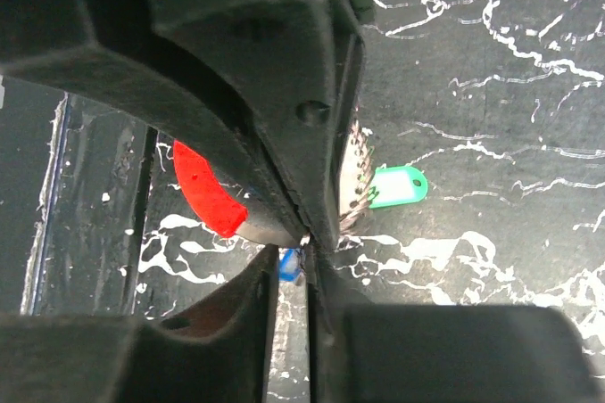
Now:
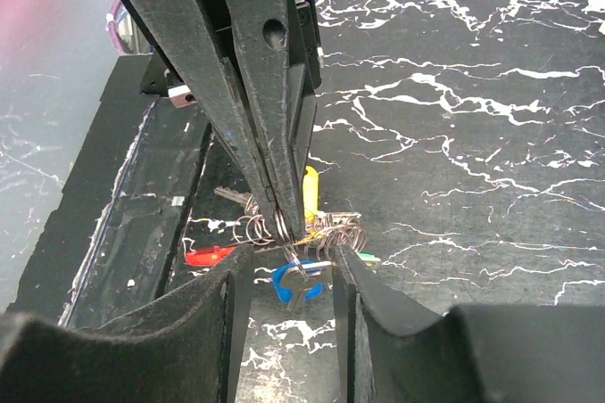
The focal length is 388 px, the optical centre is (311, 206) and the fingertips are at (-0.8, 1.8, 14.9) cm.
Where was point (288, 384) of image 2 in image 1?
[288, 308]
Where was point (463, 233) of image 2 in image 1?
[498, 135]
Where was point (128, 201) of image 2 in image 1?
[84, 95]
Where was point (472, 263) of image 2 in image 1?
[504, 174]
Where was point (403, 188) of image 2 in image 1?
[426, 75]
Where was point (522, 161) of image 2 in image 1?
[589, 35]
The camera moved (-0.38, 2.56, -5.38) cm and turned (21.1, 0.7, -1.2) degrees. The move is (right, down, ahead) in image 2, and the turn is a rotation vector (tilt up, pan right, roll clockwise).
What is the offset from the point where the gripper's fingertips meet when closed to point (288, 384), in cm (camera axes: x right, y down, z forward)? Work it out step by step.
Same point in image 1: (288, 308)
Lens distortion: small
Without the rotation = (288, 308) rotated by (-21.1, -0.7, 1.2) degrees = (274, 486)
Parallax in y = 486 - 384 = 102 px
Pixels from centre = 486 - 206 = 280 px
Depth = (focal length × move down - pixels from centre × move ahead) / parallax = (388 × 2.56 - 280 × (-5.38)) / 102 = (993.28 - (-1506.4)) / 102 = 2499.68 / 102 = 24.5 cm
Right of the camera = (x - centre x) × depth / focal length = (288 - 311) × 24.5 / 388 = -1.5 cm
Down from the camera = (y - centre y) × depth / focal length = (384 - 206) × 24.5 / 388 = 11.2 cm
From the fingertips = (right, down, depth) - fingertips = (-1.5, 11.2, 24.5) - (-0.8, 1.8, 14.9) = (-0.7, 9.4, 9.6) cm
Is that point where the fingertips would close? no
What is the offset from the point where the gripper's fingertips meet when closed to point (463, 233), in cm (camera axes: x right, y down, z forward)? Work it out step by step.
Same point in image 1: (498, 135)
Lens distortion: small
Without the rotation = (498, 135) rotated by (-21.1, -0.7, 1.2) degrees = (493, 283)
Parallax in y = 283 - 233 = 50 px
Pixels from centre = 283 - 206 = 77 px
Depth = (focal length × move down - pixels from centre × move ahead) / parallax = (388 × 2.56 - 77 × (-5.38)) / 50 = (993.28 - (-414.26)) / 50 = 1407.54 / 50 = 28.2 cm
Right of the camera = (x - centre x) × depth / focal length = (463 - 311) × 28.2 / 388 = 11.0 cm
Down from the camera = (y - centre y) × depth / focal length = (233 - 206) × 28.2 / 388 = 2.0 cm
From the fingertips = (right, down, depth) - fingertips = (11.0, 2.0, 28.2) - (-0.8, 1.8, 14.9) = (11.8, 0.2, 13.3) cm
Is that point where the fingertips would close? no
